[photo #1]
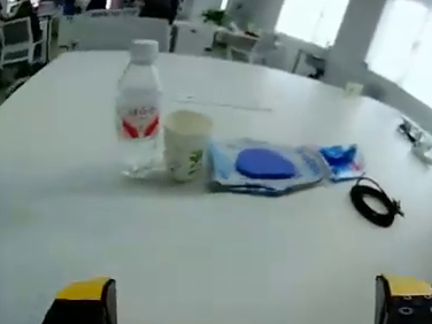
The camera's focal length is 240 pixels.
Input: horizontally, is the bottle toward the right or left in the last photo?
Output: left
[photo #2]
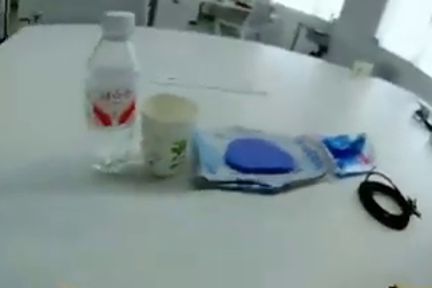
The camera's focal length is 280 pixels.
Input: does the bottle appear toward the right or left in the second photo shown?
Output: left
